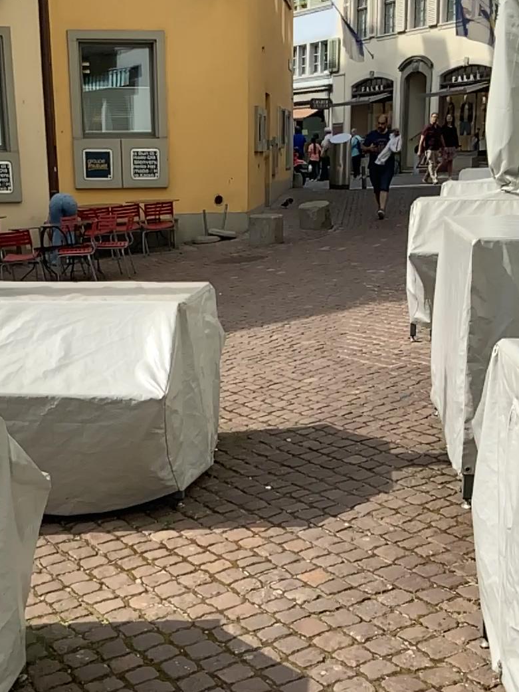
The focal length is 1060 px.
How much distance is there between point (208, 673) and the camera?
9.87ft

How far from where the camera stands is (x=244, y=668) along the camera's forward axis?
302 cm

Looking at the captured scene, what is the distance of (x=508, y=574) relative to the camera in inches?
95.7

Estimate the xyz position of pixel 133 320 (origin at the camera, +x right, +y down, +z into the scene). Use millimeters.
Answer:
(-513, -106, 4369)

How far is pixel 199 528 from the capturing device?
422 cm

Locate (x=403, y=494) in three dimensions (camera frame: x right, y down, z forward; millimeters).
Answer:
(594, 612, 4381)

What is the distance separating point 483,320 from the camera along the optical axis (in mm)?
4089

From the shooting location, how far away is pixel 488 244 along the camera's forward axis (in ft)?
13.5

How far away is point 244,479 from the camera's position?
4713 millimetres

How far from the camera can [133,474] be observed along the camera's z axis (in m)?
4.27

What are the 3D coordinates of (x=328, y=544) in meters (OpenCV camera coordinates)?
(0.26, 0.74, 3.92)

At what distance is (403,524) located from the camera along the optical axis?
4.05 metres
